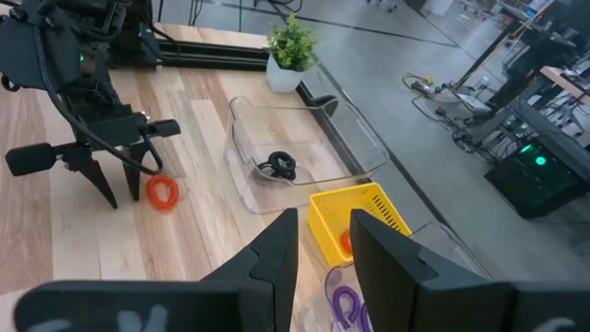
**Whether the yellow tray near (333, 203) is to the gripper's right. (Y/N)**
Y

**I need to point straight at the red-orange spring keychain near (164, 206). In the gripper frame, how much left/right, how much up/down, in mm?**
198 left / 144 down

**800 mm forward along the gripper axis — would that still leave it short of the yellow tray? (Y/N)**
N

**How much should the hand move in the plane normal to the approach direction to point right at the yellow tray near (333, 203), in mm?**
52 right / 179 down

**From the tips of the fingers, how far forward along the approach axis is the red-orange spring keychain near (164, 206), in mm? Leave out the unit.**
281

